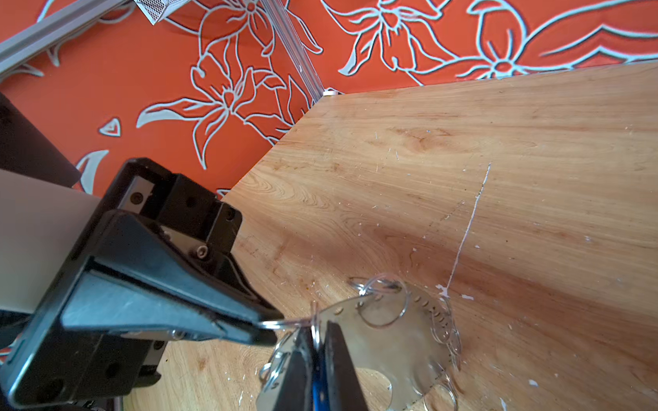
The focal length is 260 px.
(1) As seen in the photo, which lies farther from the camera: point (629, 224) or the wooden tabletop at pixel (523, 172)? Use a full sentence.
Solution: Out of point (629, 224) and the wooden tabletop at pixel (523, 172), the one further from the camera is the wooden tabletop at pixel (523, 172).
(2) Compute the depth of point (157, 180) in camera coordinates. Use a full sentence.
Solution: The camera is separated from point (157, 180) by 14.1 cm.
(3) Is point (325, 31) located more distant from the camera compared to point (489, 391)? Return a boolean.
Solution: True
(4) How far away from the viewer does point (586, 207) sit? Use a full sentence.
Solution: The estimated depth of point (586, 207) from the camera is 25.5 cm.
